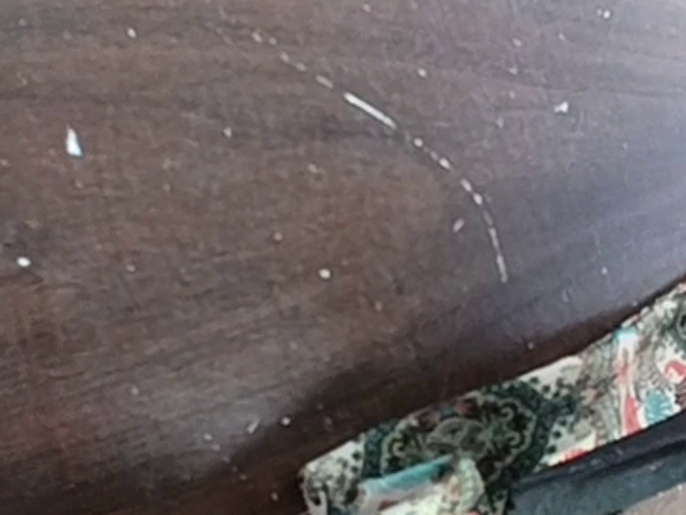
**Depth comparison between pixel (x=236, y=301) and pixel (x=622, y=151): which is farther?**
pixel (x=622, y=151)

**Depth of pixel (x=470, y=286) minus depth of pixel (x=223, y=310)? Round it. Don't use digits.**
three centimetres

**Roughly how far is pixel (x=517, y=445) from pixel (x=236, y=301) in the actual scene? Round it. Don't use digits.**
six centimetres

**how far between pixel (x=135, y=272) and pixel (x=470, y=286)
Round it. Don't use digits.**
seven centimetres

**How far away does pixel (x=517, y=445) sit from the point where this was shot? Round it. Don't use digits.**
twelve centimetres

**Range to pixel (x=346, y=403)? Round it. Don't use digits.**
twelve centimetres

